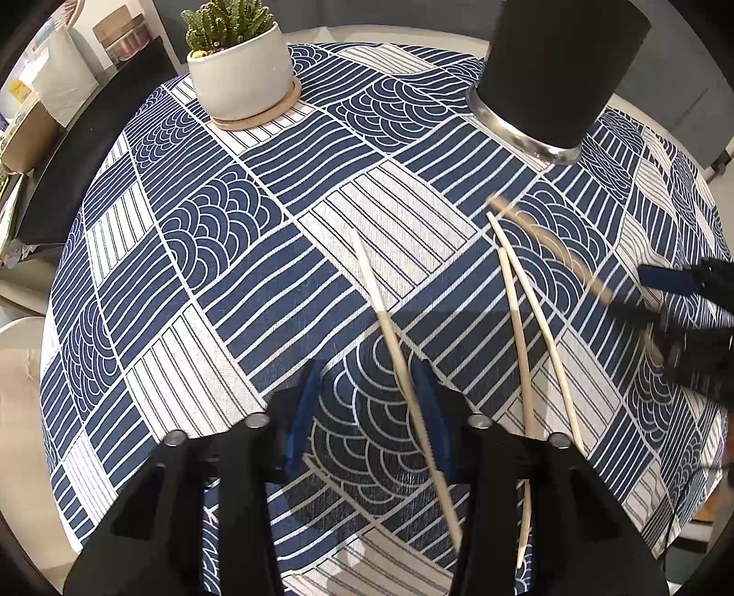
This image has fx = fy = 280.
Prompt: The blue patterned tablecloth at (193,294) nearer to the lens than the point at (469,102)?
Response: Yes.

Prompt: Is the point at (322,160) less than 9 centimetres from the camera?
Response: No.

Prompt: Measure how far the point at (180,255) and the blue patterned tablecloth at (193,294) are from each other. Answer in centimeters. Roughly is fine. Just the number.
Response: 3

